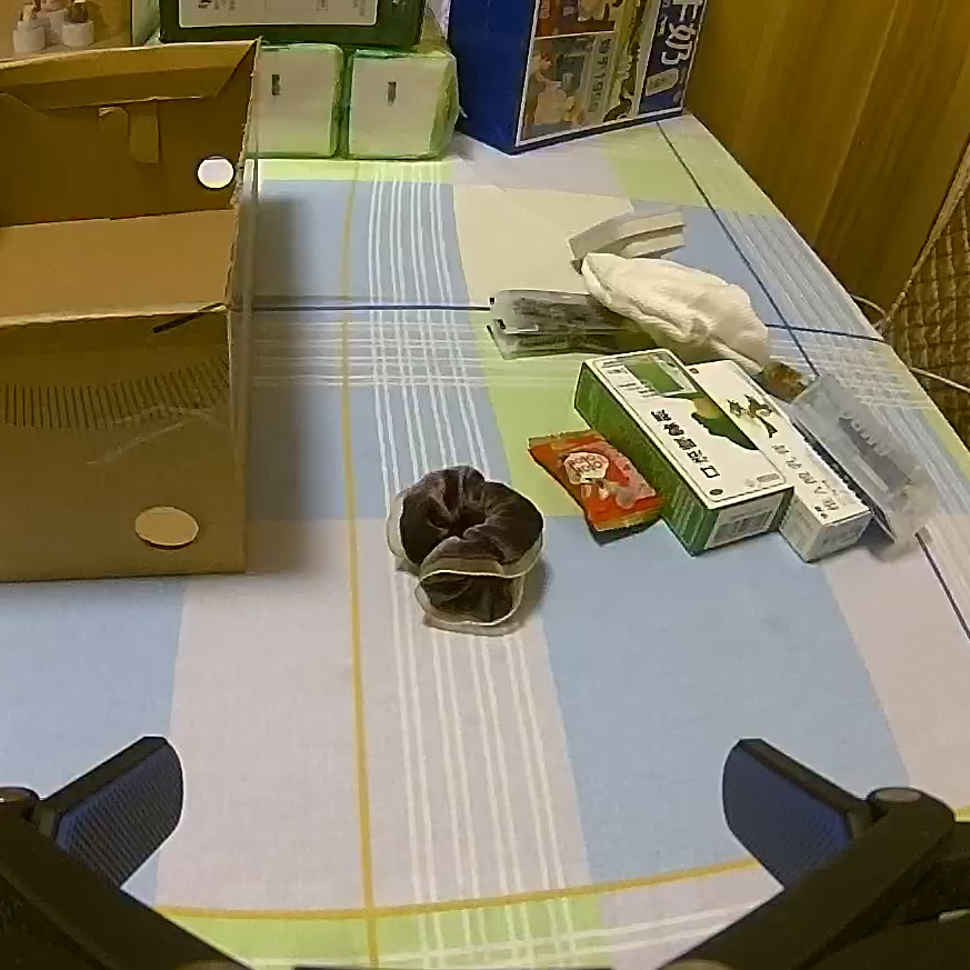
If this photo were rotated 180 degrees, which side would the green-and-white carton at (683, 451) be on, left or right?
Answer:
left
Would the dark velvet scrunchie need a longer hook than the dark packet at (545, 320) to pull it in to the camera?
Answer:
no
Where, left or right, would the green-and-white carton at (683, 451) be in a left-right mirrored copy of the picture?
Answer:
left
